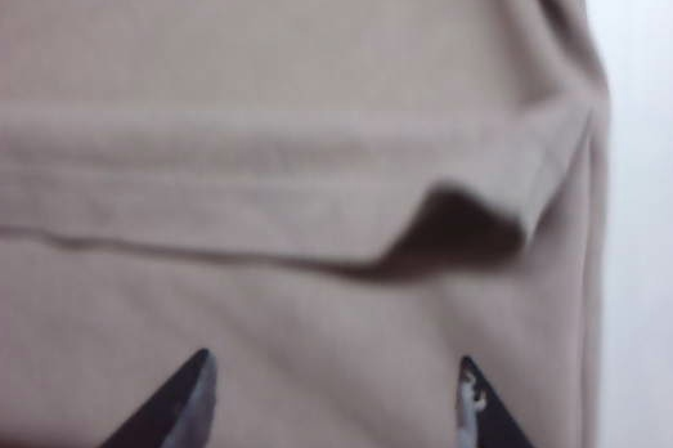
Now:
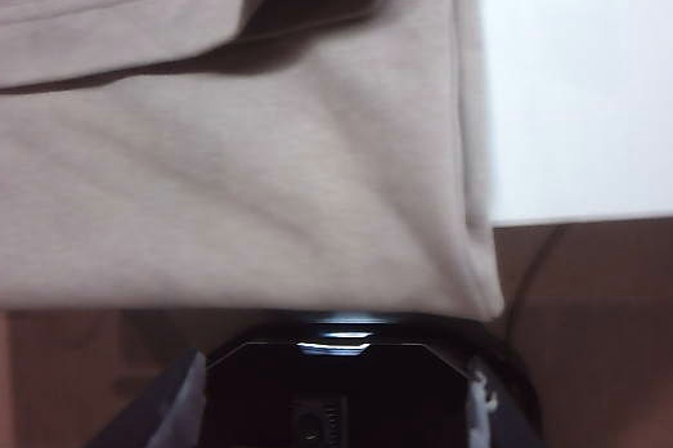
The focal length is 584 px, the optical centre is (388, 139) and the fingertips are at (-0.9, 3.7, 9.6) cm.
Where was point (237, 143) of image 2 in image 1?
[349, 352]
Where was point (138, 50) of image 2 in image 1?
[267, 242]
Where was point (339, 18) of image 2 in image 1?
[471, 258]
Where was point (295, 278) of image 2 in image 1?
out of view
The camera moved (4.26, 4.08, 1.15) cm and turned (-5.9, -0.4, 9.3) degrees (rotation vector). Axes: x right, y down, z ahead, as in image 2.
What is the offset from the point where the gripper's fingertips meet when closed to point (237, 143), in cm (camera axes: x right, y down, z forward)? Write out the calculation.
Same point in image 1: (349, 352)
Lens distortion: small
Corrected for the turn = (349, 352) rotated by (5.9, 0.4, -9.3) degrees = (383, 289)
Disparity in x = 383 - 237 = 146 px
Pixels from centre = 383 - 388 = -5 px
Depth = (focal length * move right - pixels from centre * move ahead) / disparity = (584 * 4.26 - (-5) * 1.15) / 146 = (2487.84 - (-5.75)) / 146 = 2493.59 / 146 = 17.1 cm
Right of the camera = (x - centre x) * depth / focal length = (237 - 388) * 17.1 / 584 = -4.4 cm
Down from the camera = (y - centre y) * depth / focal length = (143 - 139) * 17.1 / 584 = 0.1 cm
From the fingertips = (right, down, depth) - fingertips = (-4.4, 0.1, 17.1) - (-0.9, 3.7, 9.6) = (-3.5, -3.6, 7.5) cm
Would closing now pinch that exact spot? no
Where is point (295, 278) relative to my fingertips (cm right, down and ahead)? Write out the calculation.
Same point in image 1: out of view, so can't triangulate
Depth by eye ~ 15.4 cm
Right of the camera = (x - centre x) * depth / focal length = (295 - 388) * 15.4 / 584 = -2.5 cm
Down from the camera = (y - centre y) * depth / focal length = (278 - 139) * 15.4 / 584 = 3.7 cm
From the fingertips = (right, down, depth) - fingertips = (-2.5, 3.7, 15.4) - (-0.9, 3.7, 9.6) = (-1.6, 0.0, 5.8) cm
Would closing now pinch that exact spot? no
